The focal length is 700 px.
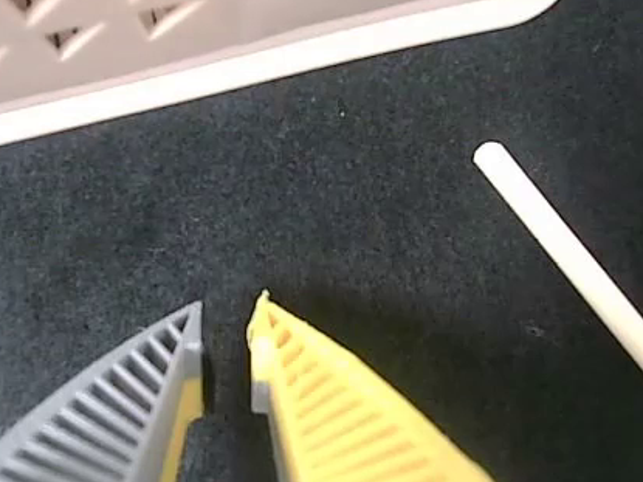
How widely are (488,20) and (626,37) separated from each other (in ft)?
0.095

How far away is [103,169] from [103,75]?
0.75 inches

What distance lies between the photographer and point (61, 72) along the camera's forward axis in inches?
5.05

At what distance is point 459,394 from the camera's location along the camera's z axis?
14.2cm

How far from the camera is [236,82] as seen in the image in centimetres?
14.4

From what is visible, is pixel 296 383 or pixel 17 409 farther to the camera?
pixel 17 409

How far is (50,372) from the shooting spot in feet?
0.446

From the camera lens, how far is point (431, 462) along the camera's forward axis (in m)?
0.092

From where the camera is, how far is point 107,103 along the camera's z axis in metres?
0.142

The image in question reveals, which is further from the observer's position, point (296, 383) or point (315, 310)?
point (315, 310)

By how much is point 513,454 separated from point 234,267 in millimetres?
65

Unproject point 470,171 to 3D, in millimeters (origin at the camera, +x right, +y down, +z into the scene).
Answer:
(30, -14, 147)

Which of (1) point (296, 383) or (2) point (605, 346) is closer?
(1) point (296, 383)

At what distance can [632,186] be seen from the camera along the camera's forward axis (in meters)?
0.150

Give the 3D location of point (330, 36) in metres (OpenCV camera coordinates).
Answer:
(0.002, -0.042, 0.146)

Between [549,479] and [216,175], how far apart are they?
0.088 meters

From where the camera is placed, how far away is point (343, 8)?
0.133 m

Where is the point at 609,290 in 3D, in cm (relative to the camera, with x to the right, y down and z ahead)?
(5.6, 1.0, 14.6)

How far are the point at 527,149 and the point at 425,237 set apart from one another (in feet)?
0.091

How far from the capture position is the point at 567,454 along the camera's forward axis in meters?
0.144
